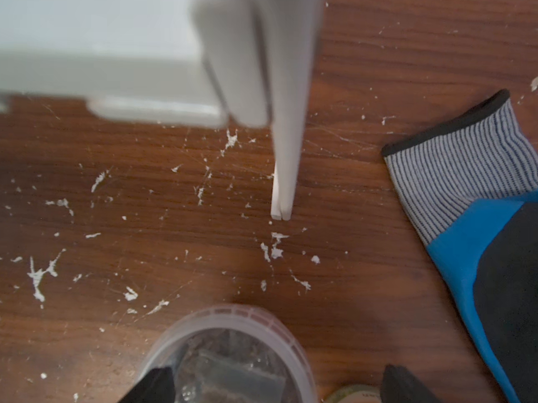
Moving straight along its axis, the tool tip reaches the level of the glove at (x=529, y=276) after 0.06 m.
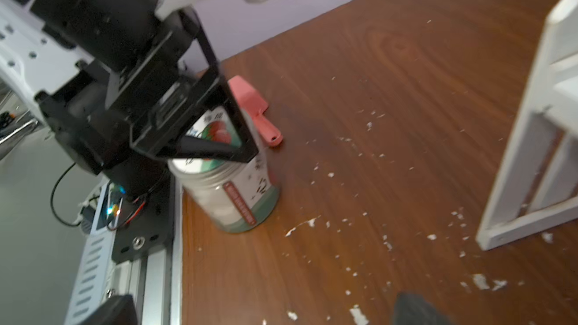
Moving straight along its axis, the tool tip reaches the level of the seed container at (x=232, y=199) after 0.16 m.
